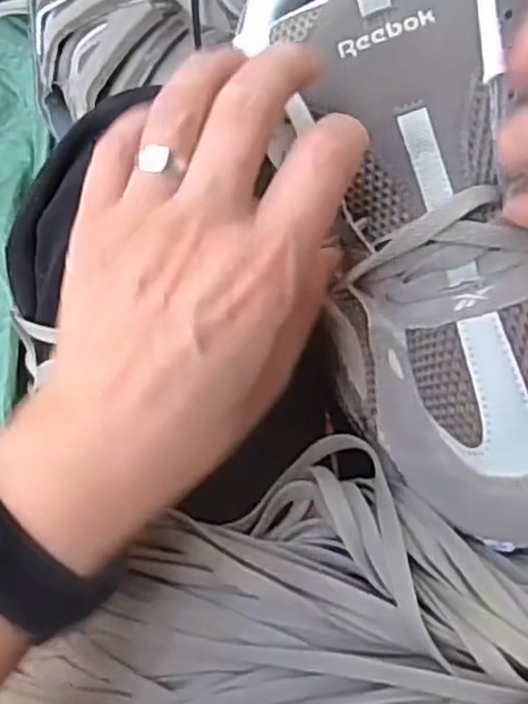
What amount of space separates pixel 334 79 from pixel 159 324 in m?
0.122

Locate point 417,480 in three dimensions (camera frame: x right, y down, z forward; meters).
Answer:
(0.057, 0.048, 0.316)

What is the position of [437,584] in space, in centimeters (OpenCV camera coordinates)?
(5.8, 8.0, 29.3)

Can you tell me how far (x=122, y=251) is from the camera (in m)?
0.227

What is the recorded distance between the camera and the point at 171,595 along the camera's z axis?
311 mm

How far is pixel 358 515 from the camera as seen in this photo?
0.307m

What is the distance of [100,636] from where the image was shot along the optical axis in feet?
1.023

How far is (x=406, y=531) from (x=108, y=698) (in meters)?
0.131

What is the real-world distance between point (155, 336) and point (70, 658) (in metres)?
0.164

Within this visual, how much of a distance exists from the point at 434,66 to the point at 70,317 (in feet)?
0.510

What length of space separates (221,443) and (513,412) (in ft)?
0.349

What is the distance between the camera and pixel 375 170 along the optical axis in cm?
28.6

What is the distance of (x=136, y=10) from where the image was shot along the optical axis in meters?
0.580

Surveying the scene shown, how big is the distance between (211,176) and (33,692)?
0.757 feet

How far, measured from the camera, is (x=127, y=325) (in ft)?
0.747

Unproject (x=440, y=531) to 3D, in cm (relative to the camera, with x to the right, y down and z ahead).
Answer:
(6.1, 6.3, 30.1)

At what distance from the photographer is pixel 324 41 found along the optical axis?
0.276 meters

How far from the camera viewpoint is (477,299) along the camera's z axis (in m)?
0.285
